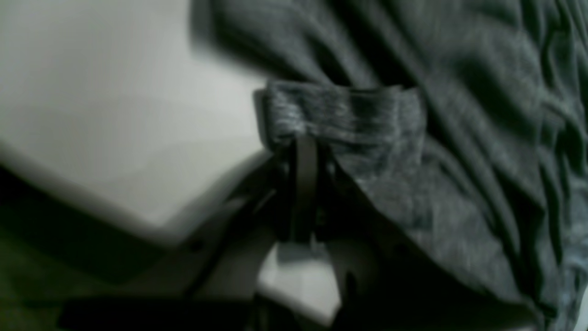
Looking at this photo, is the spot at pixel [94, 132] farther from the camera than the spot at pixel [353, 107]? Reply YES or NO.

NO

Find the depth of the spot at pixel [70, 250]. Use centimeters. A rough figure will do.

approx. 9 cm

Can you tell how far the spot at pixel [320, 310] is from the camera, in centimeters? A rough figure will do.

approx. 14 cm

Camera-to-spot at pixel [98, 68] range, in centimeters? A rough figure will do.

approx. 9 cm

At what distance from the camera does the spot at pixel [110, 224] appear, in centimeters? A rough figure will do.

approx. 10 cm

